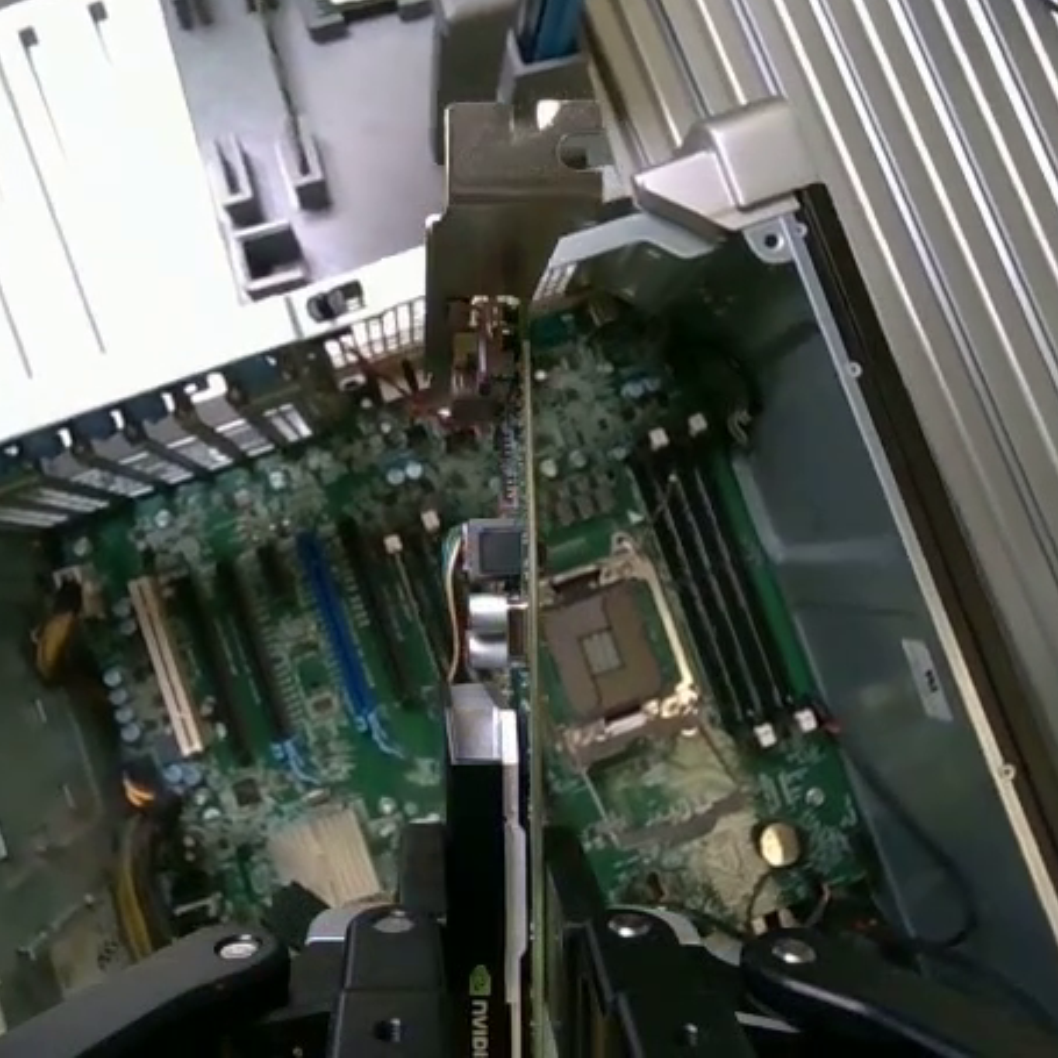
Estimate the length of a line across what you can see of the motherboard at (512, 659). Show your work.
Physical size ~ 32.4 cm
Endpoints: (123, 757), (777, 593)
Size in the image = sqrt((777 - 123)**2 + (757 - 593)**2) = 674 px
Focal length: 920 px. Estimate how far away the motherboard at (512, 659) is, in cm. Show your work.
Distance = focal length * physical size / size in the image = 920 * 32.4 / 674 = 44.2 cm
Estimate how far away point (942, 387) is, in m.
0.47
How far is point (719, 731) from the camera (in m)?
0.44
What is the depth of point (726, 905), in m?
0.43
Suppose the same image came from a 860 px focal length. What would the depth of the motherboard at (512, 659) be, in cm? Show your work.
Distance = focal length * physical size / size in the image = 860 * 32.4 / 674 = 41.3 cm
